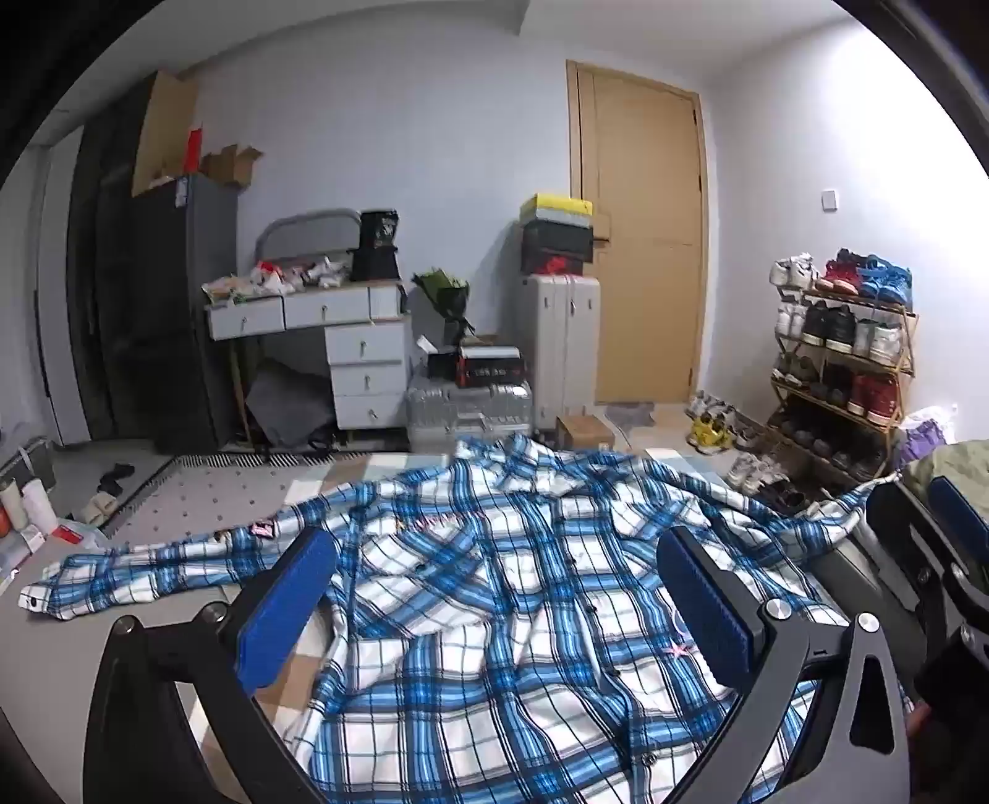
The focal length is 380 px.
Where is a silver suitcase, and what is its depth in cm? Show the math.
Pixel: (444, 411)
Opposite edges: (407, 410), (532, 417)
Size in the image = sqrt((532 - 407)^2 + (417 - 410)^2) = 125 px
Physical size ≈ 46.4 cm
Depth = focal length * physical size / size in the image = 380 * 46.4 / 125 = 141.1 cm
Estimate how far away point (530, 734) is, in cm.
17.9
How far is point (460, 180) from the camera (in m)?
1.561
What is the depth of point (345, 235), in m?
1.548
